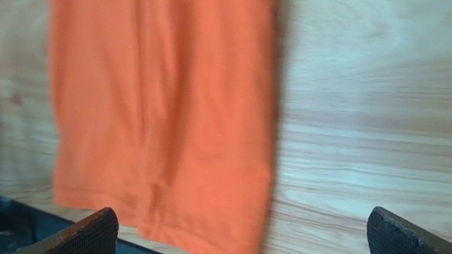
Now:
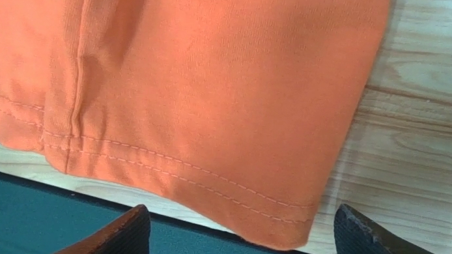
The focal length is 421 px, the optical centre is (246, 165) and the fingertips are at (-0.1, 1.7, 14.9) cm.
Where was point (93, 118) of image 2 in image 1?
[158, 212]
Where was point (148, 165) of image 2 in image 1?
[181, 235]
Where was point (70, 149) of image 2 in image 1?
[148, 226]
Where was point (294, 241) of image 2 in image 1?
out of view
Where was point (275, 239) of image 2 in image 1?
out of view
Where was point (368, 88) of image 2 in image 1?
[274, 201]
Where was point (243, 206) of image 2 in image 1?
out of view
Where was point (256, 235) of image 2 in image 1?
out of view
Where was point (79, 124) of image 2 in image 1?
[152, 214]
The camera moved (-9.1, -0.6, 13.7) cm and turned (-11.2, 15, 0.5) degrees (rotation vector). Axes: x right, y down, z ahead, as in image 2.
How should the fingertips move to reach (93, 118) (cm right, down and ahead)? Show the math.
Match in image 1: (158, 212)
Lens distortion: small
With the camera's turn undone = (158, 212) rotated by (11.2, -15, -0.5) degrees = (34, 131)
Disparity in x = 34 - 93 = -59 px
Pixels from centre = 34 - 246 = -212 px
Depth = (focal length × move right - pixels from centre × move ahead) / disparity = (421 × (-9.1) - (-212) × 13.7) / (-59) = (-3831.1 - (-2904.4)) / (-59) = -926.7 / (-59) = 15.7 cm
Right of the camera = (x - centre x) × depth / focal length = (93 - 246) × 15.7 / 421 = -5.7 cm
Down from the camera = (y - centre y) × depth / focal length = (118 - 165) × 15.7 / 421 = -1.8 cm
Offset = (right, down, depth) - fingertips = (-5.7, -1.8, 15.7) - (-0.1, 1.7, 14.9) = (-5.6, -3.5, 0.8) cm
Is that point where the fingertips would close? no
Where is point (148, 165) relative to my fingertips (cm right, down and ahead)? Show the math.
Match in image 1: (181, 235)
Lens distortion: small
With the camera's turn undone = (181, 235) rotated by (11.2, -15, -0.5) degrees = (62, 155)
Disparity in x = 62 - 148 = -86 px
Pixels from centre = 62 - 246 = -184 px
Depth = (focal length × move right - pixels from centre × move ahead) / disparity = (421 × (-9.1) - (-184) × 13.7) / (-86) = (-3831.1 - (-2520.8)) / (-86) = -1310.3 / (-86) = 15.2 cm
Right of the camera = (x - centre x) × depth / focal length = (148 - 246) × 15.2 / 421 = -3.5 cm
Down from the camera = (y - centre y) × depth / focal length = (165 - 165) × 15.2 / 421 = 0.0 cm
Offset = (right, down, depth) - fingertips = (-3.5, 0.0, 15.2) - (-0.1, 1.7, 14.9) = (-3.4, -1.7, 0.3) cm
Is that point where the fingertips would close? maybe
